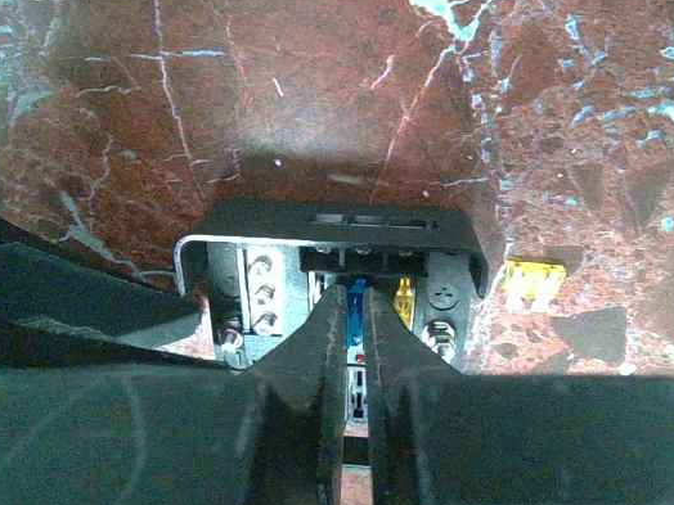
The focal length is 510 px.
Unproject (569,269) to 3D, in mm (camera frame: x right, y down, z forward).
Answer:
(79, 6, 167)

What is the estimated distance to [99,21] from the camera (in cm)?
15.0

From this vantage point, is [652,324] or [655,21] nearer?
[655,21]

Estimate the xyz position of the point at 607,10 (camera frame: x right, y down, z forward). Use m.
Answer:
(0.075, -0.067, 0.133)

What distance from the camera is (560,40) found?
0.14 meters

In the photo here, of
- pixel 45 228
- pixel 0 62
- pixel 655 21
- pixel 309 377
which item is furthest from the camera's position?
pixel 45 228

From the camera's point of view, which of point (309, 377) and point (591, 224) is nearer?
point (309, 377)

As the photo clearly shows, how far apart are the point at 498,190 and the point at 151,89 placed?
11.3 centimetres

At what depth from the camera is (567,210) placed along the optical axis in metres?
0.16

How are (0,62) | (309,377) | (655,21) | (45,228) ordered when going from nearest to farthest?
(309,377)
(655,21)
(0,62)
(45,228)

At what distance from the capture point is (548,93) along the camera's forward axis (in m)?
0.14

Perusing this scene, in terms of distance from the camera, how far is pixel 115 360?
0.427 ft

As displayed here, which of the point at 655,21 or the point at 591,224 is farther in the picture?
the point at 591,224

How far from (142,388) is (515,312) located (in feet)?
0.53

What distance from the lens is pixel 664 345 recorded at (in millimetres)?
175

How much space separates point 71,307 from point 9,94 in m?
0.07

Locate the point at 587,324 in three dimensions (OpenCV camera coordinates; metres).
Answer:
(0.089, 0.026, 0.175)

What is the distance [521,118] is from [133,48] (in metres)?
0.12

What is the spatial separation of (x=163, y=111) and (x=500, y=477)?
0.512 ft

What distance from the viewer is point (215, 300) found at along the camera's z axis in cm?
16.3

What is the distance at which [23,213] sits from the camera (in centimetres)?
18.2

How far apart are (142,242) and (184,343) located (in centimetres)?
4.4

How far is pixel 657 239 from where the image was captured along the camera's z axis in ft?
0.52
